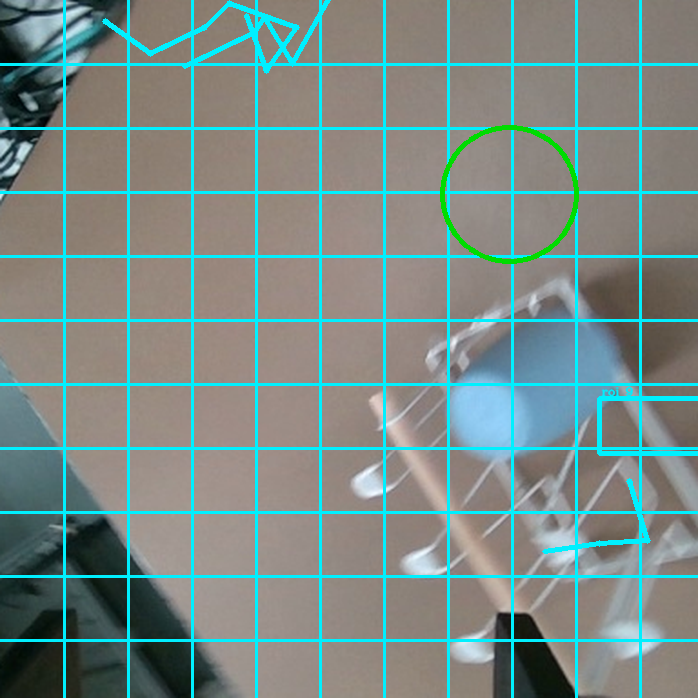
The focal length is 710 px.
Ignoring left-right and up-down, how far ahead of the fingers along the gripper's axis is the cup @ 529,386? about 8.9 inches
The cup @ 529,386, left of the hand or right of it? right
